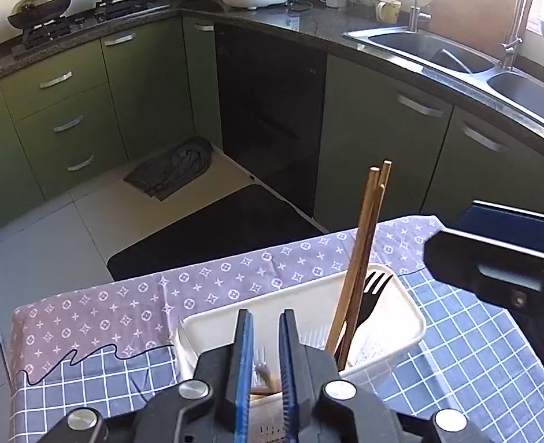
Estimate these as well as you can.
The distance between the lens and the surface at (262, 98) is 4 ft.
The camera's distance to the surface at (93, 269) comes out to 4 ft.
The surface at (326, 194) is at a depth of 4 ft.
Of the surface at (435, 185) and the surface at (543, 211), nearest the camera position is the surface at (543, 211).
